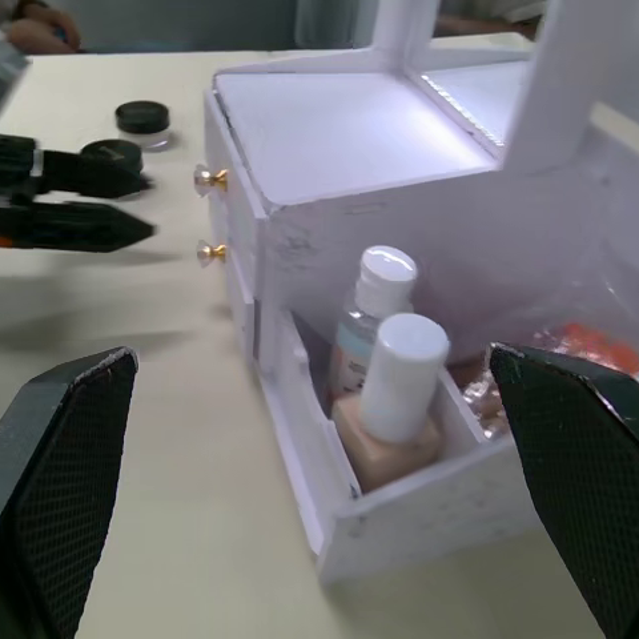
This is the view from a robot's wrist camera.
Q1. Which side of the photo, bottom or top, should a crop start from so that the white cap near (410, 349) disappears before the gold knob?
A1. bottom

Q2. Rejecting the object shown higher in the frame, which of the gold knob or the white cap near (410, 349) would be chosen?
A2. the white cap

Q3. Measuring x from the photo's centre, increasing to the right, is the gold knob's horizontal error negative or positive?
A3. negative

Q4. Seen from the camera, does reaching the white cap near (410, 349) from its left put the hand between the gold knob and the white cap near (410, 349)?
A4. yes

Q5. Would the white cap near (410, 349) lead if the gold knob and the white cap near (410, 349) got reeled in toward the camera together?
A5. yes

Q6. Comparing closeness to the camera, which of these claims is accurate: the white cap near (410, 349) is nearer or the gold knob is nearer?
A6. the white cap is nearer

